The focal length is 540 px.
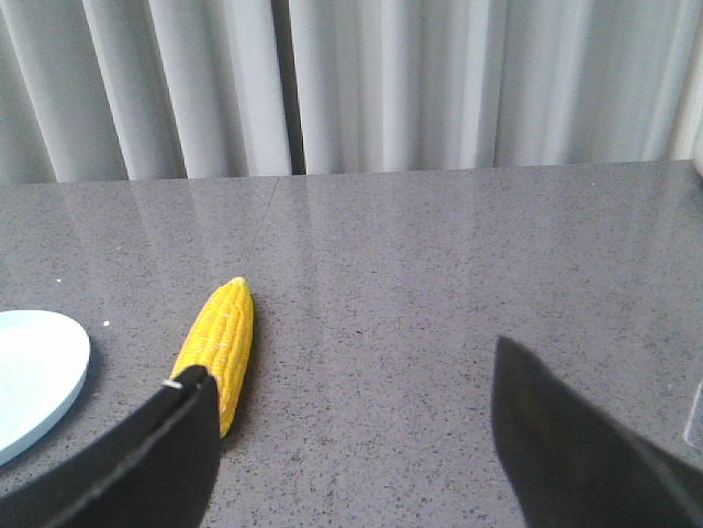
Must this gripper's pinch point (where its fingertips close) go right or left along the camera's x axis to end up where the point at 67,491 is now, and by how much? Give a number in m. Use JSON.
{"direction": "left", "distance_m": 0.039}

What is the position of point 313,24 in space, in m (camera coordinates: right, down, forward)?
(-0.044, -0.288, 0.693)

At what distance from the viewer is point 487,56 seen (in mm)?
698

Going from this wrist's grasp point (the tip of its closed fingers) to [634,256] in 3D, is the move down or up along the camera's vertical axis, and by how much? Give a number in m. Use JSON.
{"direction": "up", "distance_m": 0.026}

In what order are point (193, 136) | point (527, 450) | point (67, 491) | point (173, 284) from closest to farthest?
1. point (67, 491)
2. point (527, 450)
3. point (173, 284)
4. point (193, 136)

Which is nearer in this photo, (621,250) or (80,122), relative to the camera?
(621,250)

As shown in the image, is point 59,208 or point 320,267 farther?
point 59,208

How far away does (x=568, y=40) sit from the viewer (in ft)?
2.29

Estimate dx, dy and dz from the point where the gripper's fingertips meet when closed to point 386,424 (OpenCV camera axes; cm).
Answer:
(2.4, 8.9, 26.4)

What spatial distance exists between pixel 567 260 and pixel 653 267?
78 mm

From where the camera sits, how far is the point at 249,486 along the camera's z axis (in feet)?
1.12

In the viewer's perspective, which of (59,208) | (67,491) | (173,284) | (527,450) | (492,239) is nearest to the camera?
(67,491)

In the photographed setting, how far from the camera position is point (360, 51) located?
2.341ft

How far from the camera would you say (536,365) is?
10.7 cm

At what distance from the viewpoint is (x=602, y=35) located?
70.5 cm

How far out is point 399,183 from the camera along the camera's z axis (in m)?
0.74

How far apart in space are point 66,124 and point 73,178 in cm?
8.1

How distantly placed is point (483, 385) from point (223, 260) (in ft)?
1.02

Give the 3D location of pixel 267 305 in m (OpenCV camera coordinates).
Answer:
(-0.076, 0.051, 0.511)

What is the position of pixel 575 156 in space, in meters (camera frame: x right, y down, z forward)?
(0.326, -0.136, 0.783)

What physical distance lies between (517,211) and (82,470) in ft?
2.06

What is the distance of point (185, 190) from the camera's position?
2.473ft

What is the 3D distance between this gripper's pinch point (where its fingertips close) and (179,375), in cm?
3.8

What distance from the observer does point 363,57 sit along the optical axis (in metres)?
0.72

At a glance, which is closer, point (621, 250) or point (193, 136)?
point (621, 250)

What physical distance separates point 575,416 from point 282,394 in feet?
1.13
